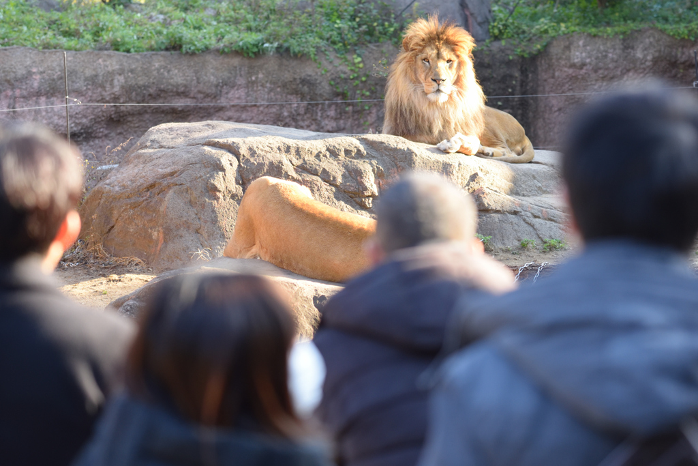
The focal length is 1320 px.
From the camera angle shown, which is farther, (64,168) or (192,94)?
(192,94)

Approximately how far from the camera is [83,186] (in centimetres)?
1561

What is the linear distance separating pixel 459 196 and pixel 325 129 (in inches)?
799

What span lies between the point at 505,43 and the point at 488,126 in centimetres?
856

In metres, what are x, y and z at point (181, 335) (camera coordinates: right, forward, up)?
(-0.29, 2.27, -0.18)

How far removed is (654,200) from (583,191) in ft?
0.41

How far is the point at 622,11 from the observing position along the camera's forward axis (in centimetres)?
2609

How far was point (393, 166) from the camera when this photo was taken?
13195 millimetres

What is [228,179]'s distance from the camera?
40.5 feet

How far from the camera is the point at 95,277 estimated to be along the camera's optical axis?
1280 centimetres

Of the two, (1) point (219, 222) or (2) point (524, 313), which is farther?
(1) point (219, 222)

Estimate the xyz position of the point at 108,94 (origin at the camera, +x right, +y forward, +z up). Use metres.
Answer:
(-3.91, 21.45, 2.25)

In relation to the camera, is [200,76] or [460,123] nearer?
[460,123]

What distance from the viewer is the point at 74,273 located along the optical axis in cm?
1314

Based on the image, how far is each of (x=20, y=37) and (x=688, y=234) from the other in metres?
21.3

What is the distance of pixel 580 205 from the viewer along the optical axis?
7.34 feet

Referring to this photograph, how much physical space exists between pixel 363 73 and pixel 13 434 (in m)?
21.5

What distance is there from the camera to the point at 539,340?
196 centimetres

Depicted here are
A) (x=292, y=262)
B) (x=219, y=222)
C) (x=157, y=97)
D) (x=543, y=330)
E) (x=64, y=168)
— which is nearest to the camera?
(x=543, y=330)

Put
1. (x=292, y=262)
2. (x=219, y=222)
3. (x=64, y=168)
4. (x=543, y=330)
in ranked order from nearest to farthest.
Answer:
(x=543, y=330)
(x=64, y=168)
(x=292, y=262)
(x=219, y=222)

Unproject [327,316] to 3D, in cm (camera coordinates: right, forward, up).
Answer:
(-5, 307, -20)

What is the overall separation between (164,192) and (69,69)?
29.8ft

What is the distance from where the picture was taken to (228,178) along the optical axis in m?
12.3
